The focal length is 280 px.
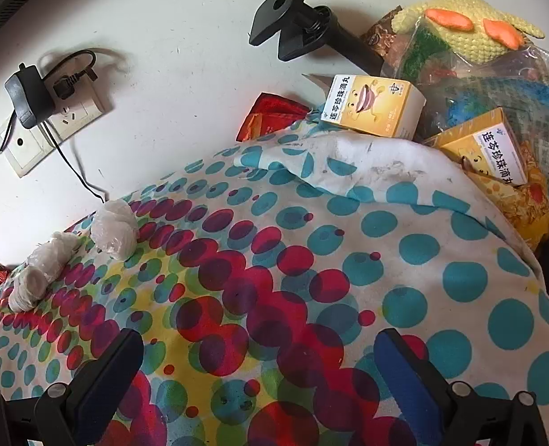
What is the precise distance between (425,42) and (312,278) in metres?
0.260

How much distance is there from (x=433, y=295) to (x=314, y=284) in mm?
69

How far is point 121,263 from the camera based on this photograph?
231mm

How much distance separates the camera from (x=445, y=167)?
0.153 metres

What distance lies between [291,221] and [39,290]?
297 millimetres

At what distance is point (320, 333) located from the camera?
0.131m

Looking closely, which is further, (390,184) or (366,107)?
(366,107)

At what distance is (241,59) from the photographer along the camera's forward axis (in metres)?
0.282

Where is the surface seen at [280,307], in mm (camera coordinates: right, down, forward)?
(4, 47, 150)

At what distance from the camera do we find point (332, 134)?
21.1cm

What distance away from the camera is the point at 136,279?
20.6 cm

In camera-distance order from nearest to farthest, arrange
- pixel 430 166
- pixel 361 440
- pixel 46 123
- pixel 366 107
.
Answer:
pixel 361 440, pixel 430 166, pixel 366 107, pixel 46 123

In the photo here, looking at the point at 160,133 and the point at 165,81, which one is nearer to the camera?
the point at 165,81

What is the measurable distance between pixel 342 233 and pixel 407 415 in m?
0.124

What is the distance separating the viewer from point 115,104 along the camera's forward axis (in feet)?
0.890

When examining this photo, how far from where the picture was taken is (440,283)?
12.4 cm

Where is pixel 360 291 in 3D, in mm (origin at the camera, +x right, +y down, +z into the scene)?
(48, 36, 143)

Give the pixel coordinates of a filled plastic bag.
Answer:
[528,91]
